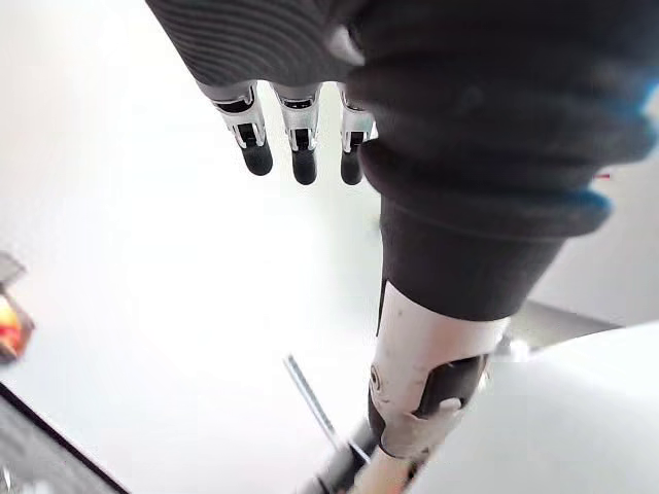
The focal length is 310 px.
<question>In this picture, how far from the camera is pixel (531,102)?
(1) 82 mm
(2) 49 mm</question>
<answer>2</answer>
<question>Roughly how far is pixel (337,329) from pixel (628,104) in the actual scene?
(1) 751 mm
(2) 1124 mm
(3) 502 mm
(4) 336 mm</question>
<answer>2</answer>
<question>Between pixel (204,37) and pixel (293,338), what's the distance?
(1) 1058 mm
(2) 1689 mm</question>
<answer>1</answer>
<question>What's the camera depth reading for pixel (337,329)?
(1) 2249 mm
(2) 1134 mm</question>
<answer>2</answer>
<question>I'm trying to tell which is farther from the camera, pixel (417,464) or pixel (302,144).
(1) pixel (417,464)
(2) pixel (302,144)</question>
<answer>1</answer>
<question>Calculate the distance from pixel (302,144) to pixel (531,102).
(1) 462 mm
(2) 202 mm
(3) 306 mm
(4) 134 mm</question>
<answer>4</answer>
